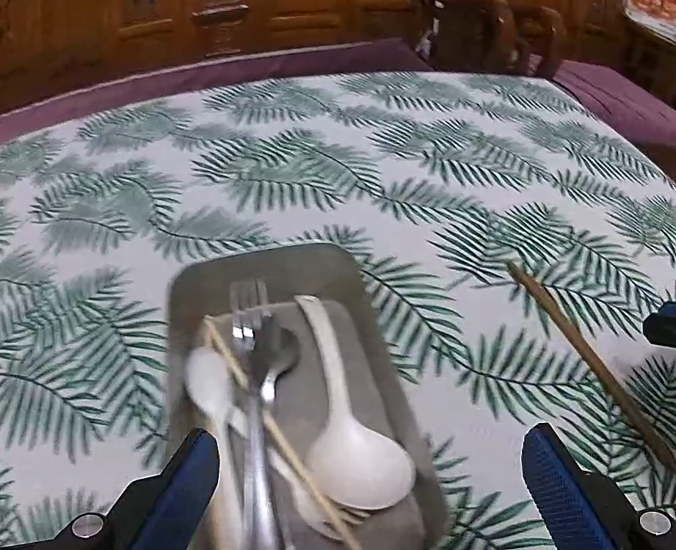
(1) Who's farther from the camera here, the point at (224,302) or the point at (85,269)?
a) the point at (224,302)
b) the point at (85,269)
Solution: b)
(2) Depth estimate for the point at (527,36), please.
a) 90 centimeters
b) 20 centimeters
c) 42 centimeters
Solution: a)
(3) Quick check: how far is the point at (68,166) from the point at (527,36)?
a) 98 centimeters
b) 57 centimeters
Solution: a)
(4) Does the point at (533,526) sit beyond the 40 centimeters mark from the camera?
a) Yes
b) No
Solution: b)
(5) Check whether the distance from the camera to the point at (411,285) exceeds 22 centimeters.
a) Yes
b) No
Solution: a)
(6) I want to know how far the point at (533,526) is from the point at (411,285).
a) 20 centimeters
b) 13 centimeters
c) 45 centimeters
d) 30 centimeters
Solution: a)
